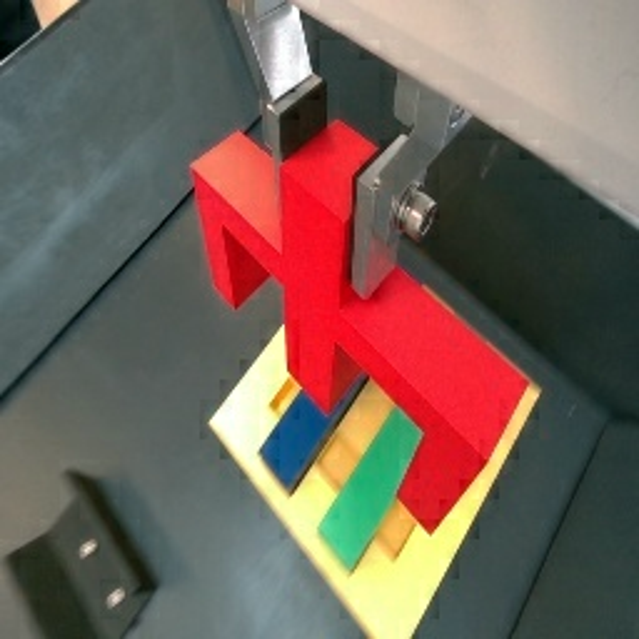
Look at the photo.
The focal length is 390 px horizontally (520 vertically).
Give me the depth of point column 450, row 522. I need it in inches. 14 in.
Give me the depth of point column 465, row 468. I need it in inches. 5 in.
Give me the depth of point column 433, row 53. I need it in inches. 3 in.
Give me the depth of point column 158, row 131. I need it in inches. 21 in.
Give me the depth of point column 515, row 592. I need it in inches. 15 in.
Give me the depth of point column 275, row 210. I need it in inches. 7 in.
